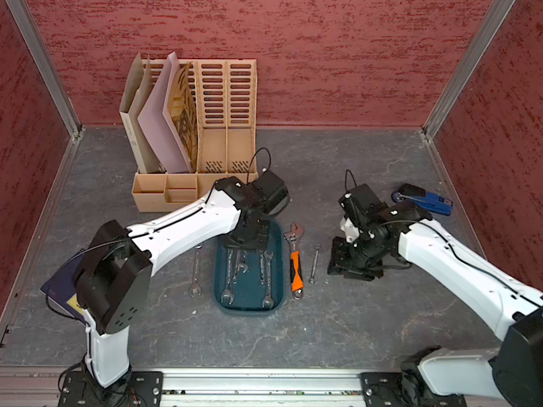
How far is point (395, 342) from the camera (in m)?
0.83
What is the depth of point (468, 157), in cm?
108.4
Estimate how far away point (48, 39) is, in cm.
101.8
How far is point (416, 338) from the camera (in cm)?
82.8
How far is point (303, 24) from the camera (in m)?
0.98
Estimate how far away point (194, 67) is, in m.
1.02
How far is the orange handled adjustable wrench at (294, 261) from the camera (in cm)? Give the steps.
Actual size ≈ 19.3 cm
Edge pixels: (293, 223), (295, 299)
Size in pixels = √((295 − 293)² + (299 − 223)²) = 76 px
Focal length ≈ 370 px
Depth = focal length × actual size / size in pixels = 370 × 19.3 / 76 = 94.0 cm
